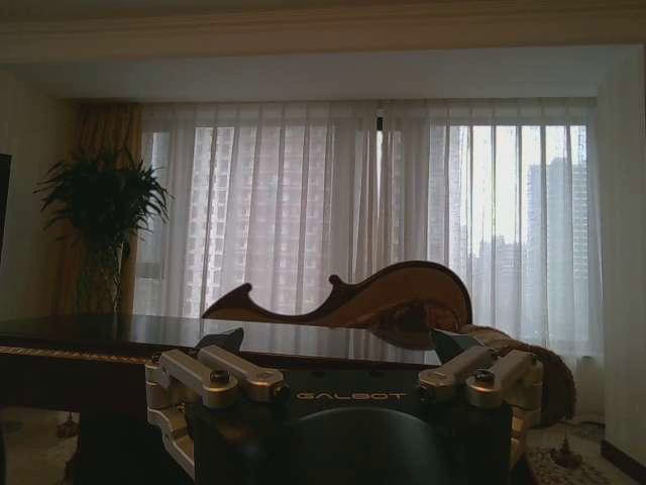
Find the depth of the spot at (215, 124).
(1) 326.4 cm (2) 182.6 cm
1

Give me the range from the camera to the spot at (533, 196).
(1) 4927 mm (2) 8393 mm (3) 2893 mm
3

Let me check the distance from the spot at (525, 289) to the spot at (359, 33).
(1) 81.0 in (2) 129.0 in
1

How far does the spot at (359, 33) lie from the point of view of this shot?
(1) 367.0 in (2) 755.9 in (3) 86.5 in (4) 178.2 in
3

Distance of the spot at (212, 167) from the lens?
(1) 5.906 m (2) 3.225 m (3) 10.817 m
2

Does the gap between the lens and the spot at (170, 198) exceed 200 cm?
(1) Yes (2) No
1

